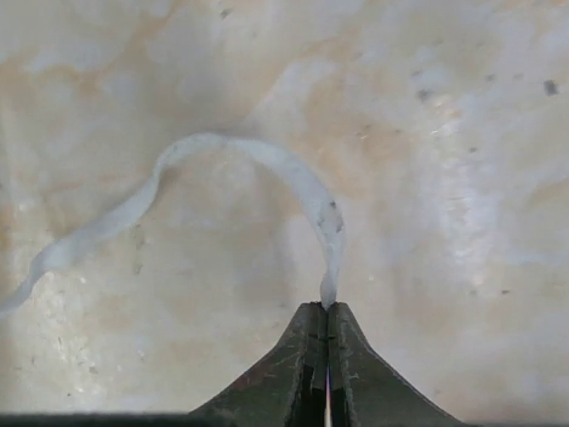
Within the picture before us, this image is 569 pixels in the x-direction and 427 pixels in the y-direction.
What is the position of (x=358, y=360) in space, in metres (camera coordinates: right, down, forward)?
(0.014, 0.028, 0.097)

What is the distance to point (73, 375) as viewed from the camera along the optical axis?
0.208 meters

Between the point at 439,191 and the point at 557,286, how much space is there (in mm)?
62

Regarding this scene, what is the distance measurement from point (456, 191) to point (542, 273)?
1.90 inches

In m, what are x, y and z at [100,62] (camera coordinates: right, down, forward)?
(-0.062, -0.051, 0.189)

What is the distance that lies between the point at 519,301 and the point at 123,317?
0.501 ft

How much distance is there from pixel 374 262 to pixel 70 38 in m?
0.131

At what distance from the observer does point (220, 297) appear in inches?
7.89

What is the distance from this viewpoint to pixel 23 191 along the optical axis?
0.647ft

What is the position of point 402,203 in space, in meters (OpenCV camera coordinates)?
(0.044, -0.004, 0.192)

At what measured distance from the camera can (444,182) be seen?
0.190 metres

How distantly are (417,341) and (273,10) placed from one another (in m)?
0.133

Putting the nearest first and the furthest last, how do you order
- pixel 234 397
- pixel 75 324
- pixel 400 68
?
pixel 234 397 → pixel 400 68 → pixel 75 324

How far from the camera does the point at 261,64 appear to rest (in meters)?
0.186

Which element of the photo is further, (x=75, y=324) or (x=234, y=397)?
(x=75, y=324)

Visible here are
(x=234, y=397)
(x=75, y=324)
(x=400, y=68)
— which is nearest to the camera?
(x=234, y=397)

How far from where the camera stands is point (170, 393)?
8.17 inches

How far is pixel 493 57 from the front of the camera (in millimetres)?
182

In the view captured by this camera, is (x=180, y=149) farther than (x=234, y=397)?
Yes

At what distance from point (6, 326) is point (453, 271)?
17.0 centimetres

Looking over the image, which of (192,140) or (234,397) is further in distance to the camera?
(192,140)

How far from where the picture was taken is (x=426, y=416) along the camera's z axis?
7.1cm

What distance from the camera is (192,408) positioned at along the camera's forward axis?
0.207 metres
